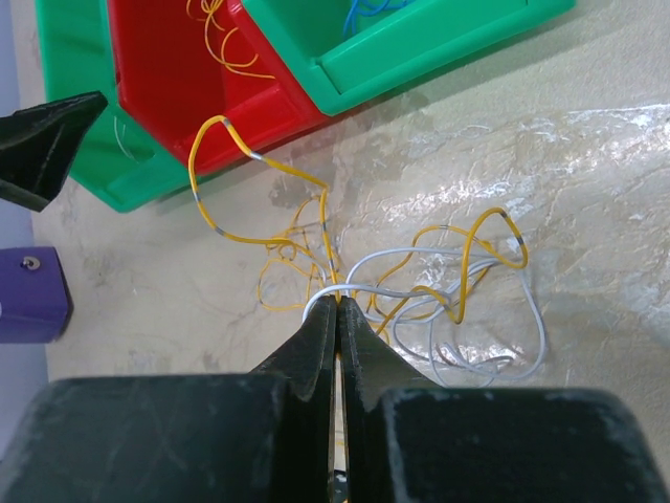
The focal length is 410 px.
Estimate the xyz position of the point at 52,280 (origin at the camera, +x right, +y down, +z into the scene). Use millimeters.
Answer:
(-364, 28, 511)

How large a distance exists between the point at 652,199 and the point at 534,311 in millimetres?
64

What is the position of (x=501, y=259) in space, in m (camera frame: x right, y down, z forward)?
(0.075, 0.001, 0.193)

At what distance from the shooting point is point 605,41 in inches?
6.47

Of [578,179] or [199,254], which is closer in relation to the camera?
[578,179]

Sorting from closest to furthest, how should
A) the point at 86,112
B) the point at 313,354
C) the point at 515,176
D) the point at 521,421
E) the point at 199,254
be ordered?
the point at 521,421 → the point at 313,354 → the point at 515,176 → the point at 86,112 → the point at 199,254

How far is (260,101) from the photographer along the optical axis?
0.741 ft

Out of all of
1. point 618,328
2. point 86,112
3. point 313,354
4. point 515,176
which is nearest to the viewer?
point 313,354

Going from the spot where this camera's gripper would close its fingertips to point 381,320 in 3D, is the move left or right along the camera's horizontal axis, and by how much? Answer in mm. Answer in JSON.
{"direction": "right", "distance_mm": 23}

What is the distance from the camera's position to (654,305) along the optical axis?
158 millimetres

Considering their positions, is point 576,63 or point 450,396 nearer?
point 450,396

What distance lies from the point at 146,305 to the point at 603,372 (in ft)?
1.246

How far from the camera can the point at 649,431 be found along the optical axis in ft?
0.527

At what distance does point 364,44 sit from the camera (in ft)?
0.599

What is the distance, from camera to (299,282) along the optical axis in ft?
0.898

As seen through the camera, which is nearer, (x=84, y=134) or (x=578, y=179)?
(x=578, y=179)

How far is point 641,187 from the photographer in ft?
0.523

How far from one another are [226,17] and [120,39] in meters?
0.073

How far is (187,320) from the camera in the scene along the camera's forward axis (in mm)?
357

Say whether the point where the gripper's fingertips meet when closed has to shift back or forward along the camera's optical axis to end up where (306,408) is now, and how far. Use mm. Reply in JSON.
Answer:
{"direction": "back", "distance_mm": 107}

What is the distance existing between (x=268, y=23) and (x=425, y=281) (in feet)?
0.475

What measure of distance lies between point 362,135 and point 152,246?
9.90 inches

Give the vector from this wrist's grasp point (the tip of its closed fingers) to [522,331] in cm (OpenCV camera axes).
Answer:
(8.4, 1.6, 3.9)

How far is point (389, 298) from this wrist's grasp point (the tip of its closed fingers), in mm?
87

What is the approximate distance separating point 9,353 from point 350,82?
2.228ft

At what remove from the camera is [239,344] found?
316 millimetres

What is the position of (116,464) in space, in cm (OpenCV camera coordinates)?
(-1.7, 1.5, 3.0)
